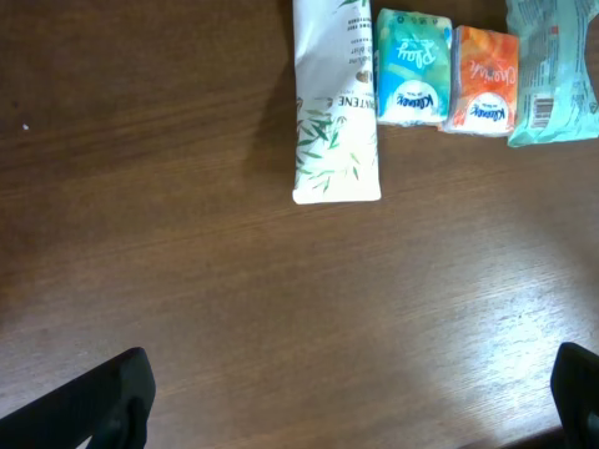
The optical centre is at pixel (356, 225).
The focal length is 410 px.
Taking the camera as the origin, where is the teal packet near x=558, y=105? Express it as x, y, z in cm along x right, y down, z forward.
(15.4, -9.2, 30.7)
